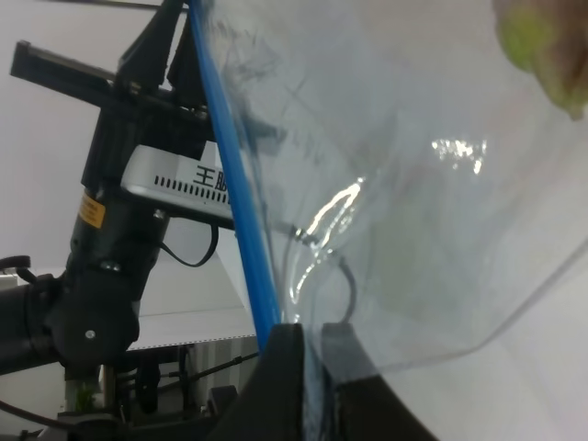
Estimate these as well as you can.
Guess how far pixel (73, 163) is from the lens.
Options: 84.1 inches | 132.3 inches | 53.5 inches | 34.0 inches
34.0 inches

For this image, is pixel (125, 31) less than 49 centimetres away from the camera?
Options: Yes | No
No

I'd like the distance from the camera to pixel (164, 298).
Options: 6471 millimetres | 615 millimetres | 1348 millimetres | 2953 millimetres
1348 millimetres

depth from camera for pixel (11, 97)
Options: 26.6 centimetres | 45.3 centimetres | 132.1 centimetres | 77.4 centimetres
77.4 centimetres

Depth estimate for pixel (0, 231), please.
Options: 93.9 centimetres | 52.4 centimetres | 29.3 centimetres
93.9 centimetres

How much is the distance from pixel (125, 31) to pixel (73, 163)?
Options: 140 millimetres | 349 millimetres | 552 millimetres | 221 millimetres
221 millimetres

